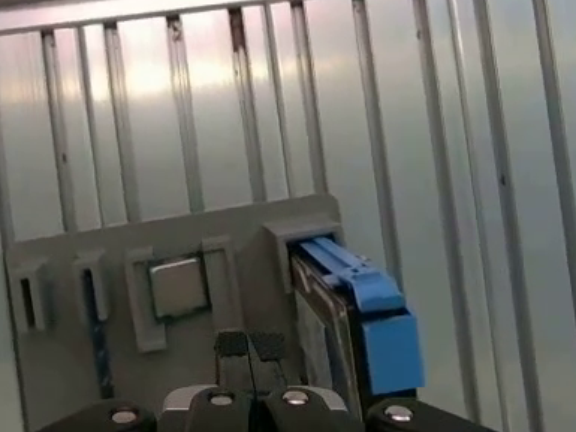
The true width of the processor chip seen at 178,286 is 3.2 centimeters.
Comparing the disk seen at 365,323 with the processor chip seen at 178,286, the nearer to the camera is the disk.
